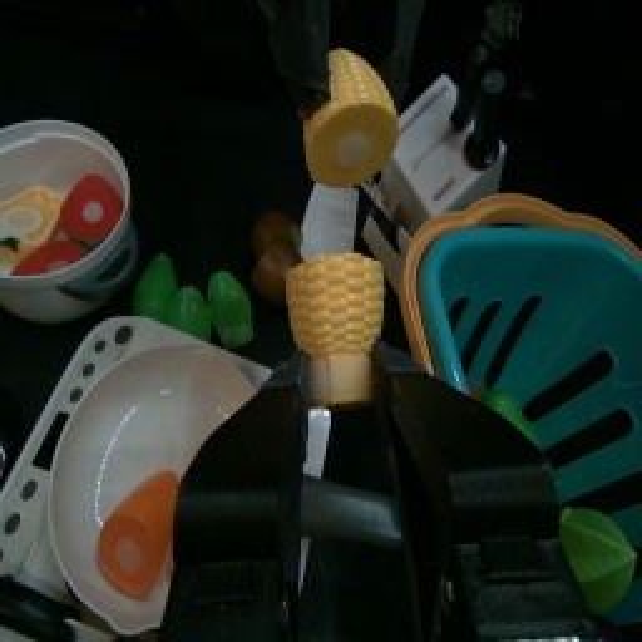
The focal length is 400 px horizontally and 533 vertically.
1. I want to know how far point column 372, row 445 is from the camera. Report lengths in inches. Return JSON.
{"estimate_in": 11}
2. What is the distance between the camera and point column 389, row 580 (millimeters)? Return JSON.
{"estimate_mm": 243}
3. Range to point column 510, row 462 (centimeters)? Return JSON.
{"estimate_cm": 7}
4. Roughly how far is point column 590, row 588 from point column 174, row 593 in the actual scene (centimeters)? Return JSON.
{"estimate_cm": 26}
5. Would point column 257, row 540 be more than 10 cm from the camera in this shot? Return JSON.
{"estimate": false}
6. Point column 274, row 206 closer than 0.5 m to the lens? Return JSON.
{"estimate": true}
